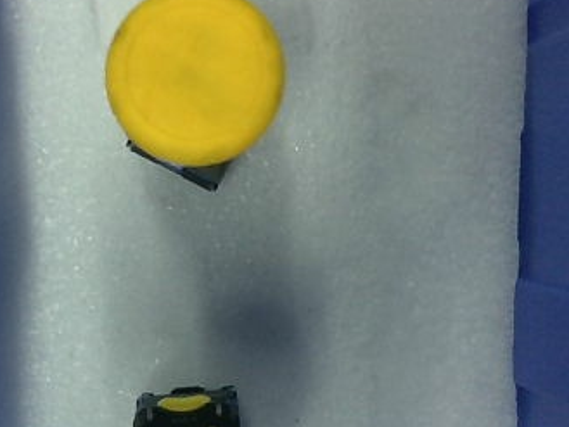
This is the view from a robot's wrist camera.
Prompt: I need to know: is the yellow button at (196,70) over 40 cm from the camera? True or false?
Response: False

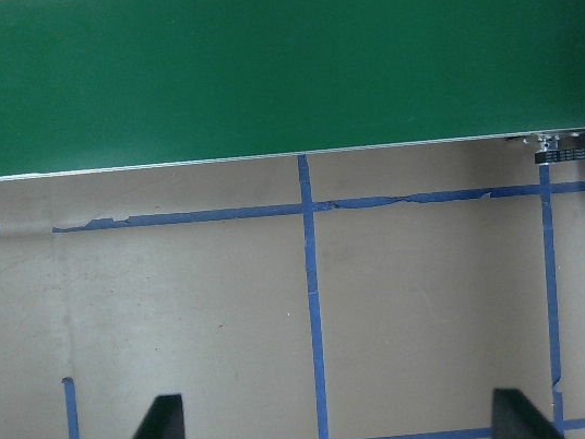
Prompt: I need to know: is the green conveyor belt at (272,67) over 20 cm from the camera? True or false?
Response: True

